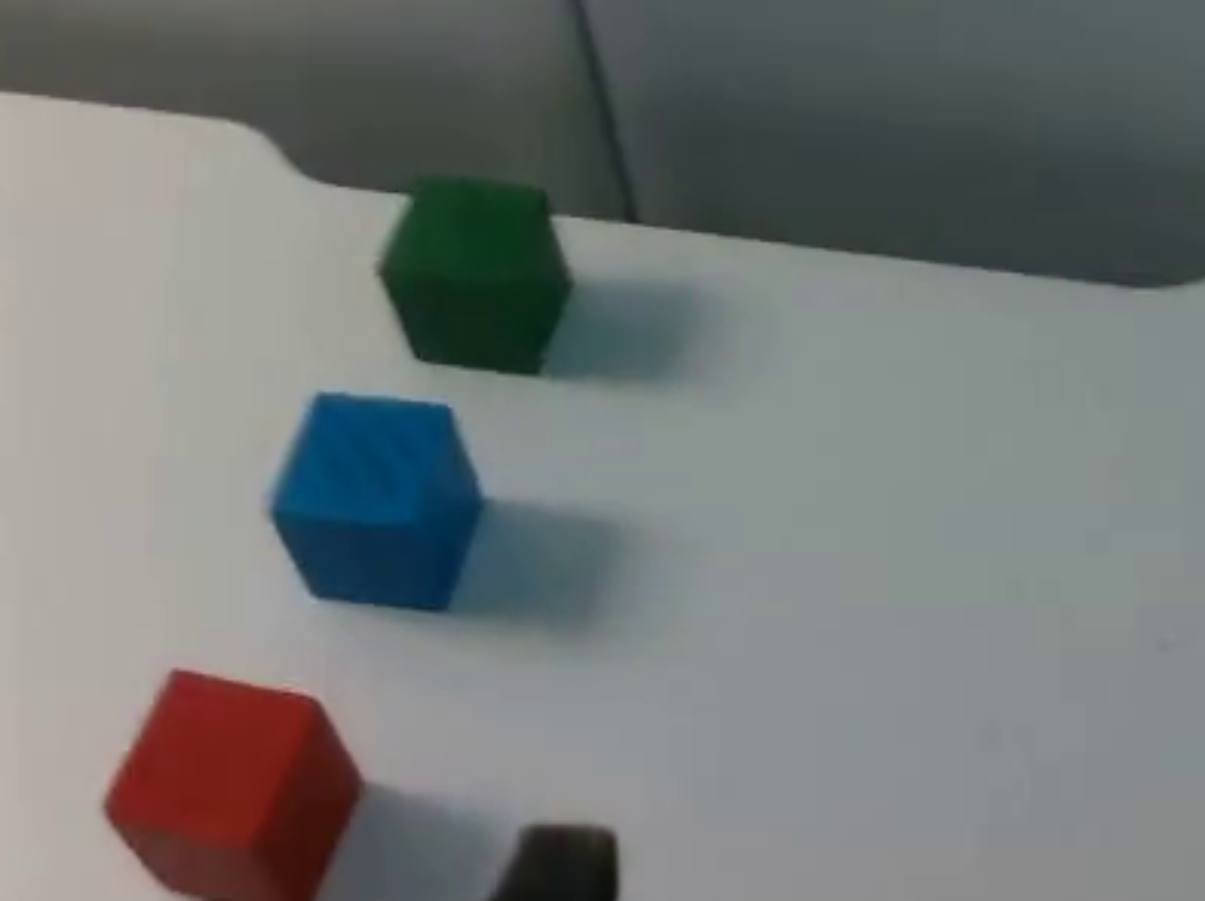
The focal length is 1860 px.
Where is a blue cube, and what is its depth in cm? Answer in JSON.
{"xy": [375, 507], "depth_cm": 59.1}
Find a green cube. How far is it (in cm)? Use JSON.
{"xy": [470, 268], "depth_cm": 65.7}
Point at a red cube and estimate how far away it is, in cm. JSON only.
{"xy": [234, 798], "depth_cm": 53.3}
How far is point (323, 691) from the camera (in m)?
0.610
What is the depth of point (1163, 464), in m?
0.626
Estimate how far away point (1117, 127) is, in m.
0.703
